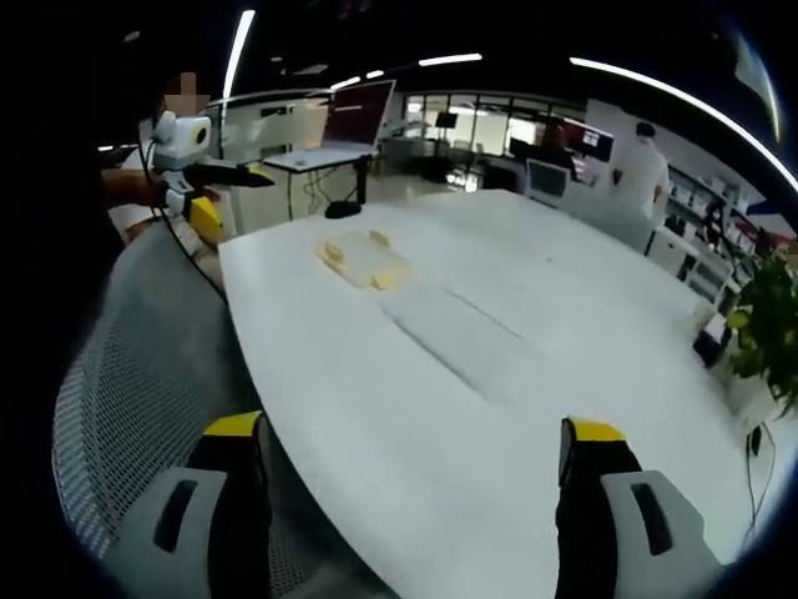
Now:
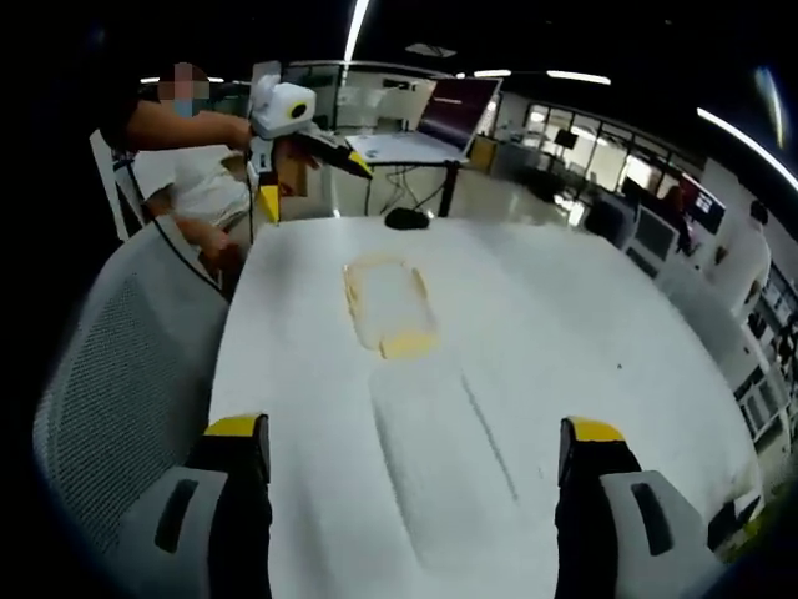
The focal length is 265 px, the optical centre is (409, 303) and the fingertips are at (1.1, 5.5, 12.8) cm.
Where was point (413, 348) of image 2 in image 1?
[400, 278]
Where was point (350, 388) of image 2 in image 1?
[367, 313]
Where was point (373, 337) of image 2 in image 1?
[364, 279]
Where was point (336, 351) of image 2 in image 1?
[341, 295]
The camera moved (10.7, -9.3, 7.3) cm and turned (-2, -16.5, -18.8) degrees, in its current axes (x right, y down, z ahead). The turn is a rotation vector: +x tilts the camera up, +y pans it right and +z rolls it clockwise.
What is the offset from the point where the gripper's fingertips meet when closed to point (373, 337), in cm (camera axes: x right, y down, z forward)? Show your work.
In image 1: (364, 279)
Lens distortion: small
Corrected for the turn = (364, 279) rotated by (2, 16.5, 18.8) degrees = (451, 269)
Disparity in x = 451 − 373 = 78 px
Pixels from centre = 451 − 409 = 42 px
Depth = (focal length × move right − pixels from centre × move ahead) / disparity = (265 × 10.7 − 42 × 7.3) / 78 = (2835.5 − 306.6) / 78 = 2528.9 / 78 = 32.4 cm
Right of the camera = (x − centre x) × depth / focal length = (373 − 409) × 32.4 / 265 = -4.4 cm
Down from the camera = (y − centre y) × depth / focal length = (337 − 303) × 32.4 / 265 = 4.2 cm
From the fingertips = (right, down, depth) − fingertips = (-4.4, 4.2, 32.4) − (1.1, 5.5, 12.8) = (-5.5, -1.3, 19.6) cm
Between the fingers? no
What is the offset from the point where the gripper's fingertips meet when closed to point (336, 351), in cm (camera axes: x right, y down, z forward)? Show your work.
In image 1: (341, 295)
Lens distortion: small
Corrected for the turn = (341, 295) rotated by (2, 16.5, 18.8) degrees = (425, 278)
Disparity in x = 425 − 336 = 89 px
Pixels from centre = 425 − 409 = 16 px
Depth = (focal length × move right − pixels from centre × move ahead) / disparity = (265 × 10.7 − 16 × 7.3) / 89 = (2835.5 − 116.8) / 89 = 2718.7 / 89 = 30.5 cm
Right of the camera ≈ -8.9 cm
Down from the camera ≈ 5.7 cm
From the fingertips = (right, down, depth) − fingertips = (-8.9, 5.7, 30.5) − (1.1, 5.5, 12.8) = (-10.0, 0.2, 17.7) cm
Between the fingers? no
